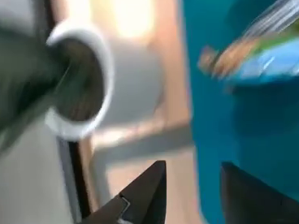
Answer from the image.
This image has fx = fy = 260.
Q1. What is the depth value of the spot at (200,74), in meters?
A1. 0.176 m

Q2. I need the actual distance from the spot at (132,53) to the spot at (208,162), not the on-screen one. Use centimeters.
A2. 11.1 cm

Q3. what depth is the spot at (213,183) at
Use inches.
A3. 6.9 in

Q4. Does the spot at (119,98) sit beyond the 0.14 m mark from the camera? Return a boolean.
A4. True

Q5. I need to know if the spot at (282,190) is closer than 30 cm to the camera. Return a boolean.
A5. True

